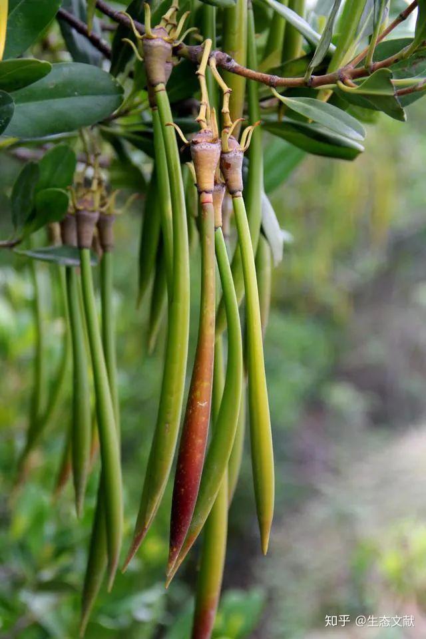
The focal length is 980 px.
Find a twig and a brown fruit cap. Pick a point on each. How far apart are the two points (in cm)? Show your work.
Twig: at (85, 32), depth ≈ 51.5 cm
Brown fruit cap: at (205, 159), depth ≈ 40.7 cm
Gap in the image plane ≈ 10.6 cm
Depth gap = 51.5 - 40.7 = 10.8 cm
Straight-line distance = √(gap in the image plane² + depth gap²) = √(10.6² + 10.8²) = 15.1 cm
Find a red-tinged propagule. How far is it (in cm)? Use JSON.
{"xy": [202, 355], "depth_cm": 39.9}
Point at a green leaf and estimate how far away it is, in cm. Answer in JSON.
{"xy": [64, 101], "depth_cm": 49.1}
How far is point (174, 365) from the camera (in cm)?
40.9
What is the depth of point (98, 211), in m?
0.528
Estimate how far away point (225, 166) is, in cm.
41.6
